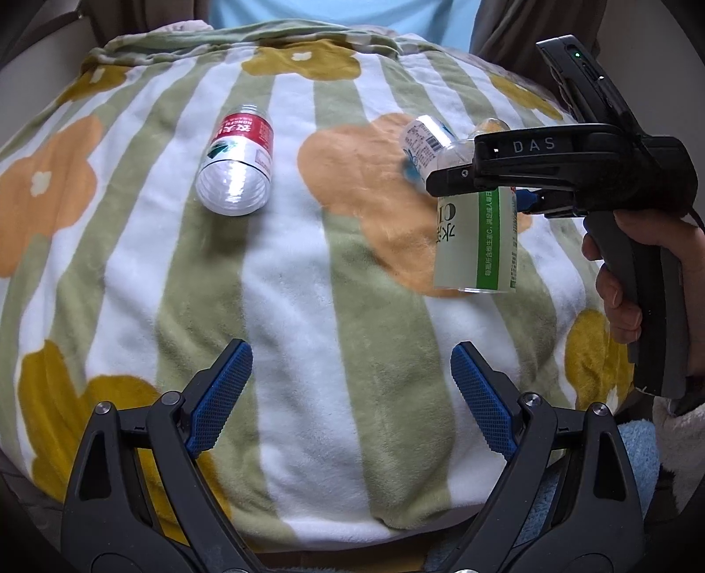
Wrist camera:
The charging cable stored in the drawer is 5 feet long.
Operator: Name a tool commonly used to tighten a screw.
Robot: A screwdriver
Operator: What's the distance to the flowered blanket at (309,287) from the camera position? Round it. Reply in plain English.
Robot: The flowered blanket at (309,287) sits about 0.22 m away.
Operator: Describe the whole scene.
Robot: Several clear plastic bottles with printed labels are on or above a striped, flowered blanket. A hand on the right holds a black gripper near one of the bottles. Two more gripper fingers with blue pads reach in from the bottom of the view.
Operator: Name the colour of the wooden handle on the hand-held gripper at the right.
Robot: The handle isn't wooden; it's dark grey and black.
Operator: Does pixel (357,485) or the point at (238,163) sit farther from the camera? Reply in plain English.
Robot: The point at (238,163) is further away.
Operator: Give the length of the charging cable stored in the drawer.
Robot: 5 feet
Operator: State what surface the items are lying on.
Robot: They are lying on a soft blanket with green and white stripes and large flowers.
